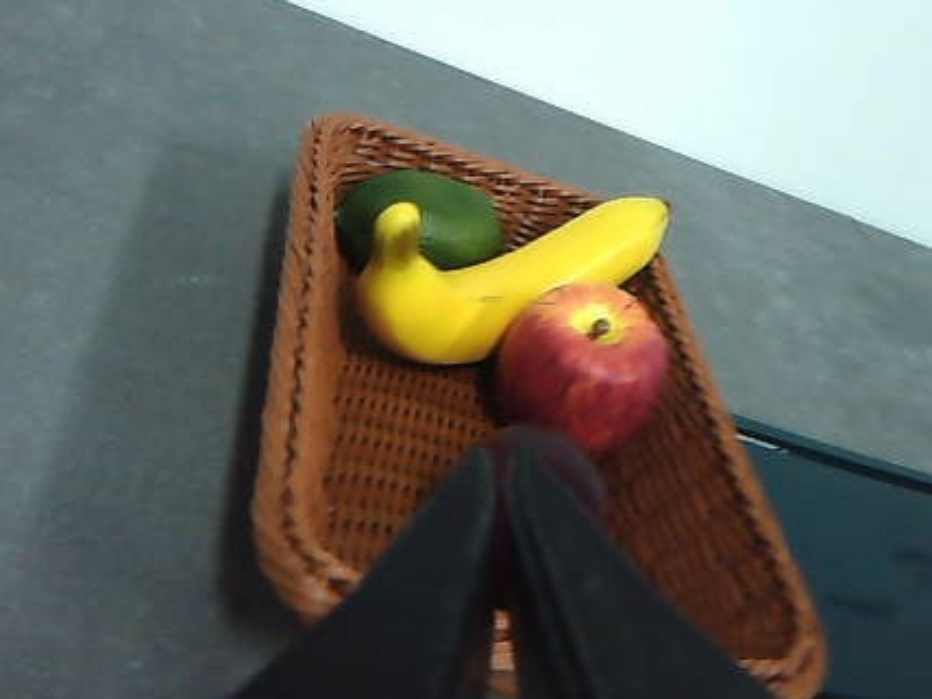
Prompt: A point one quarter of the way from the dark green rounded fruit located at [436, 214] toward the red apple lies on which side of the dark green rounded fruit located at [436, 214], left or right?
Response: right

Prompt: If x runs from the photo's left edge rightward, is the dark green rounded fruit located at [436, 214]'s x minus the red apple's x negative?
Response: yes

